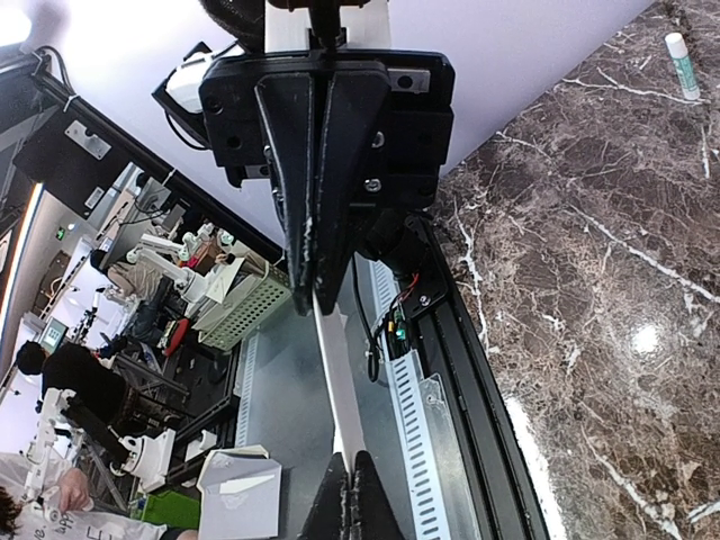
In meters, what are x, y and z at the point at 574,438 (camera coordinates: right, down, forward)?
(0.192, 0.143, 0.271)

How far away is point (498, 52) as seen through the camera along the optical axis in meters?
0.559

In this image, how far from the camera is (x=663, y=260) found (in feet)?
0.935

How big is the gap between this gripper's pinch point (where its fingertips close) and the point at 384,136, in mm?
115

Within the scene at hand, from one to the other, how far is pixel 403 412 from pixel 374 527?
392mm

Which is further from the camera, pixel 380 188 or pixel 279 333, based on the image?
pixel 279 333

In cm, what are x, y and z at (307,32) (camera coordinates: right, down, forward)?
(-1.7, -9.5, 13.3)

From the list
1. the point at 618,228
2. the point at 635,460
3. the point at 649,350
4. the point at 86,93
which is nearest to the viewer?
the point at 635,460

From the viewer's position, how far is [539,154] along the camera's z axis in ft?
1.642

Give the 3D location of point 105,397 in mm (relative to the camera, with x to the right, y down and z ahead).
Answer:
(-1534, 796, 1999)

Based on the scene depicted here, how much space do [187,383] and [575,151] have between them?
3.643 metres

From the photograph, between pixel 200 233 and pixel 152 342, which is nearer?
pixel 200 233

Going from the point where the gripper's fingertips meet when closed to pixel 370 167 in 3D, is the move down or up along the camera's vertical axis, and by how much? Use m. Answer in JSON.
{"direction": "up", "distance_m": 0.092}

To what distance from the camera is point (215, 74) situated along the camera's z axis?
124 millimetres

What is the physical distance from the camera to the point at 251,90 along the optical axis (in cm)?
12.9

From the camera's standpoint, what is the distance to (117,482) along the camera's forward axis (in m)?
2.334

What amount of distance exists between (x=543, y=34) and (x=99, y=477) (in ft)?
11.669

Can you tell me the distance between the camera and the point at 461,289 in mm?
479

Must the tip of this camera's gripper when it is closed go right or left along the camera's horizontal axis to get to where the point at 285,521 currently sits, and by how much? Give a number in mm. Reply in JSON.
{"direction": "left", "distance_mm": 89}

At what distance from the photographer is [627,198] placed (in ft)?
1.150

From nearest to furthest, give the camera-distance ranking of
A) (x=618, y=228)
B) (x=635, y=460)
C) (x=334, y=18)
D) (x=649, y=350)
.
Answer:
(x=334, y=18) < (x=635, y=460) < (x=649, y=350) < (x=618, y=228)

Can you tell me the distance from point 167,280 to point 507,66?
320.6 centimetres

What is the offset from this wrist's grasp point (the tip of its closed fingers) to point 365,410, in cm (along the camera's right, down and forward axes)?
(2.0, 12.8, 38.5)

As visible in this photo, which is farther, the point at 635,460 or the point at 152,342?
the point at 152,342

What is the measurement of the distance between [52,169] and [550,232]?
36.22 inches

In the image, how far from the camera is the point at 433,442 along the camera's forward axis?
37.5 cm

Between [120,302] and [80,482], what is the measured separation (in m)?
2.914
